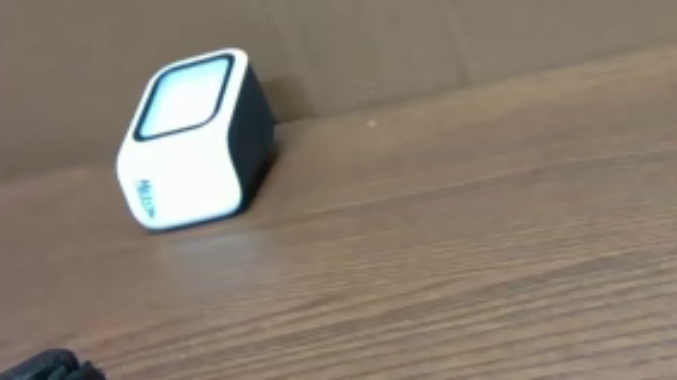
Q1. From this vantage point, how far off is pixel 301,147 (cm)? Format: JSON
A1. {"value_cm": 66.2}

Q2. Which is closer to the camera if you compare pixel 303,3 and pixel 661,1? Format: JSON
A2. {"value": "pixel 661,1"}

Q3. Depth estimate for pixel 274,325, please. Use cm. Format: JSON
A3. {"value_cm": 46.0}

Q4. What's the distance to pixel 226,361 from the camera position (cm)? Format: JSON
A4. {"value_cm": 45.1}

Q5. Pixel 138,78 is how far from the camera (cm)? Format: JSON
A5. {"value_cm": 75.7}

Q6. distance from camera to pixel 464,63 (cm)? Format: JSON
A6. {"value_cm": 63.7}

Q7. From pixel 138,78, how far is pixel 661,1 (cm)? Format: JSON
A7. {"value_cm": 47.2}

